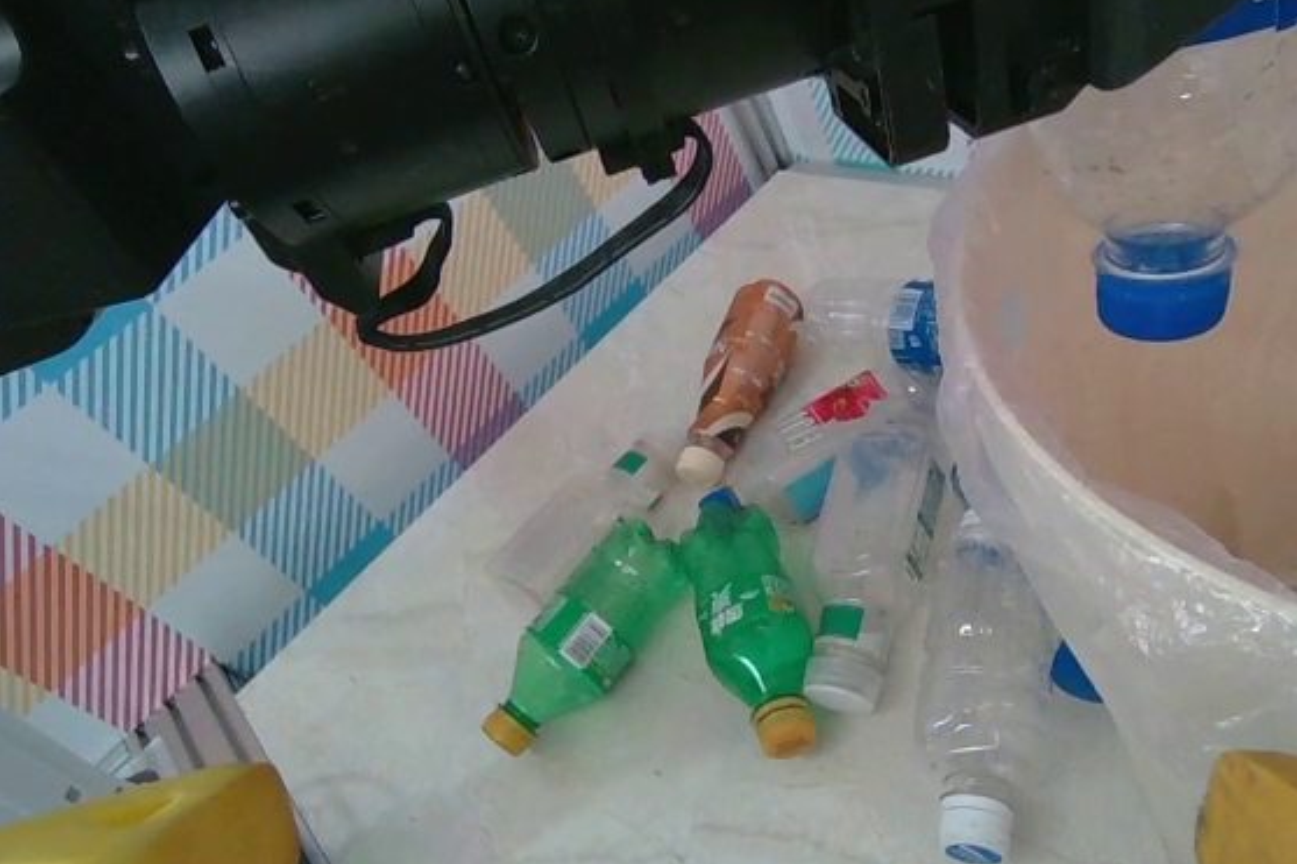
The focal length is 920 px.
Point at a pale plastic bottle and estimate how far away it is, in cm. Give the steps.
Location: (990, 636)
Opposite edges: (923, 681), (1048, 697)
Size in pixels = sqrt((1048 - 923)**2 + (697 - 681)**2) = 126 px
Physical size ~ 5.9 cm
Distance from the camera = focal length * physical size / size in pixels = 920 * 5.9 / 126 = 43.1 cm
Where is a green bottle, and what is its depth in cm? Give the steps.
Location: (753, 625)
Opposite edges: (705, 642), (797, 609)
Size in pixels = sqrt((797 - 705)**2 + (642 - 609)**2) = 98 px
Physical size ~ 5.4 cm
Distance from the camera = focal length * physical size / size in pixels = 920 * 5.4 / 98 = 50.7 cm
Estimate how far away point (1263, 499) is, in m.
0.415
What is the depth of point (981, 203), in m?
0.251
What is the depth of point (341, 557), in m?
0.823
